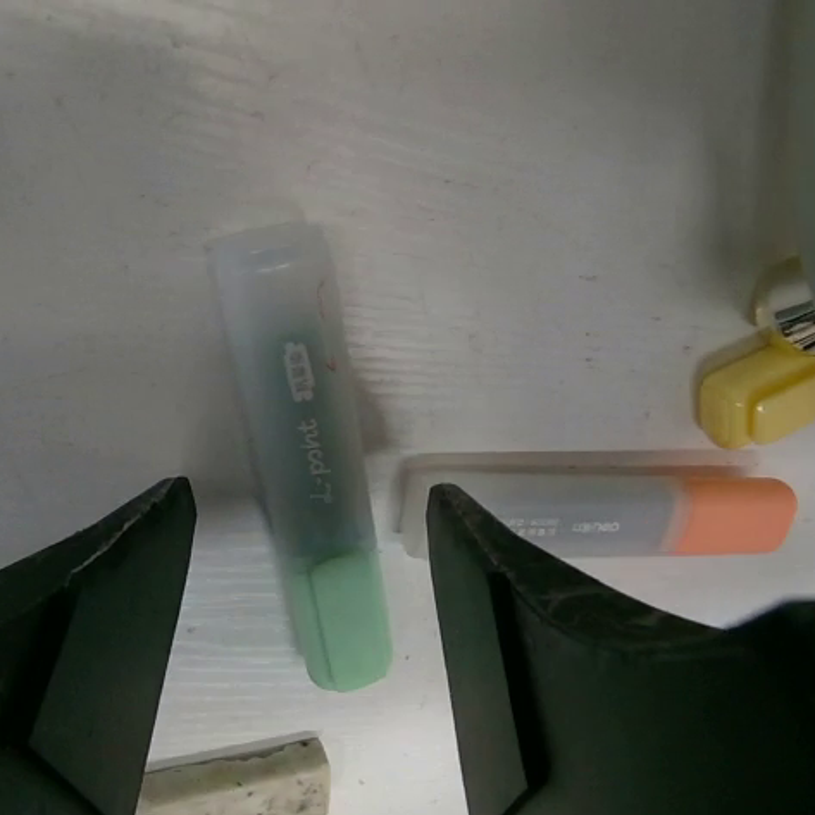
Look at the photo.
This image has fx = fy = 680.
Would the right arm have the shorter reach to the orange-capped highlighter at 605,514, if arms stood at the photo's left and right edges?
Yes
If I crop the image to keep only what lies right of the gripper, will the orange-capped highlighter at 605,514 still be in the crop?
Yes
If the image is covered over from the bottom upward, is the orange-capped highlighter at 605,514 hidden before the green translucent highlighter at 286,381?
Yes
